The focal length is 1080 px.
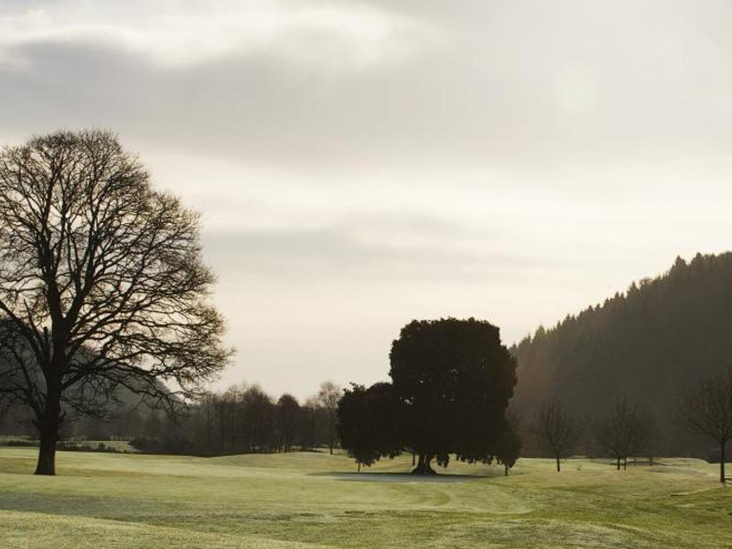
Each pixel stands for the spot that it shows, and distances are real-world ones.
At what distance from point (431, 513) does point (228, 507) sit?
7184 millimetres

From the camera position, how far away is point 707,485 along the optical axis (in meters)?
64.3

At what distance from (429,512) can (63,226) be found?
2317 centimetres

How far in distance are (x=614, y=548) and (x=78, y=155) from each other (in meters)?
32.1

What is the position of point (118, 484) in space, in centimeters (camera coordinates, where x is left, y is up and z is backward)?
(1001, -866, -4529)

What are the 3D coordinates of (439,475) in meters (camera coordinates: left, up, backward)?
(-5.27, -14.47, -76.73)

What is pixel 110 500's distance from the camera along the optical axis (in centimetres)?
3859

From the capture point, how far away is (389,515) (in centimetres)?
3725

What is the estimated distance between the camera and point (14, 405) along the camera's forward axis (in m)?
53.9

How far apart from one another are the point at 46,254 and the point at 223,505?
18.6 metres

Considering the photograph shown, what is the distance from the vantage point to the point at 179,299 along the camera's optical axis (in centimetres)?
5282

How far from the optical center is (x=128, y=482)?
4669 cm

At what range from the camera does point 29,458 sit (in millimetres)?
68533

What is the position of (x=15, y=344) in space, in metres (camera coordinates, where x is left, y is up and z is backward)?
(15.72, -3.34, -51.62)

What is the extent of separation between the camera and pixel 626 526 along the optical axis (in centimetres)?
3693

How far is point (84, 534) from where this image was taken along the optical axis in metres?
24.8
